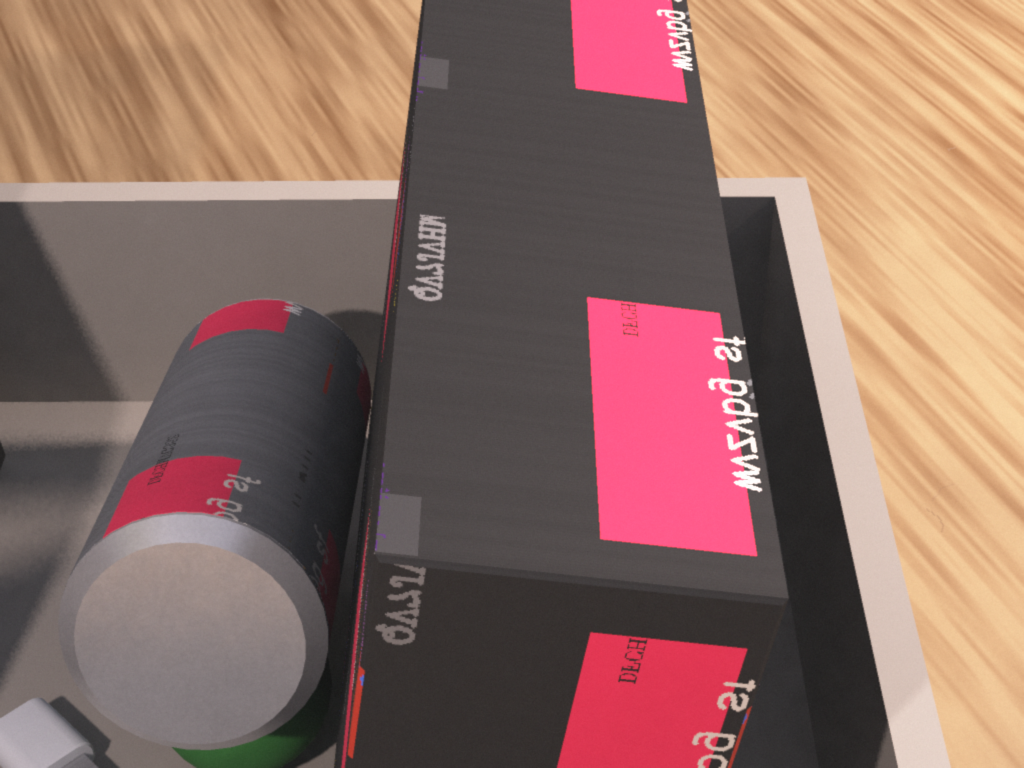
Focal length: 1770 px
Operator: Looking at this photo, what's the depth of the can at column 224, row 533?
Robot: About 33.8cm
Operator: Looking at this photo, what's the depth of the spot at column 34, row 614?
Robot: About 47.0cm
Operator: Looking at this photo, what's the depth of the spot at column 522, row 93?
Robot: About 35.7cm
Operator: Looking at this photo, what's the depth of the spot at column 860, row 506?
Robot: About 39.3cm
